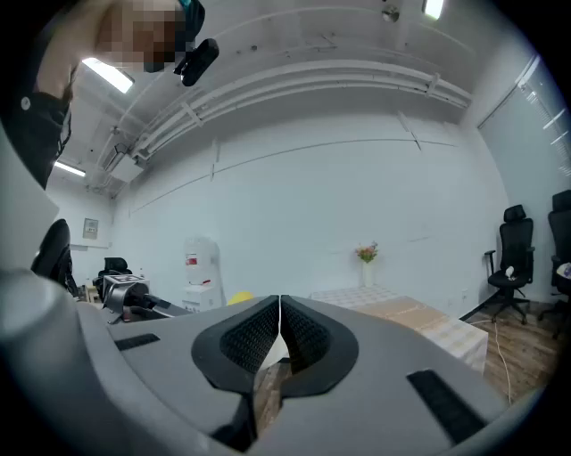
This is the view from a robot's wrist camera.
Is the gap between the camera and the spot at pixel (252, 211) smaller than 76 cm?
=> No.
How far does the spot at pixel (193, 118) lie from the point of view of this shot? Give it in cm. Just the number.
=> 120
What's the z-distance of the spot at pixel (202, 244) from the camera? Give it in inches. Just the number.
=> 47
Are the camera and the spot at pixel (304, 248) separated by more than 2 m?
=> No.
